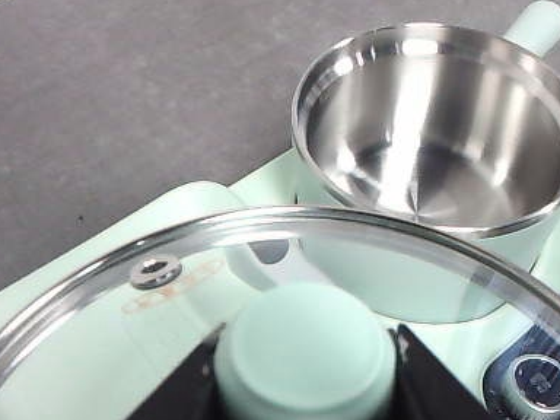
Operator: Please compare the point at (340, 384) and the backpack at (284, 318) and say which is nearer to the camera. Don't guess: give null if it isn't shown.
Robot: null
Operator: The point at (241, 199) — depth?
Robot: The depth is 42.5 centimeters.
Operator: Find the lid and give the pixel. Don't guess: give null if it isn't shown.
Robot: (123, 325)
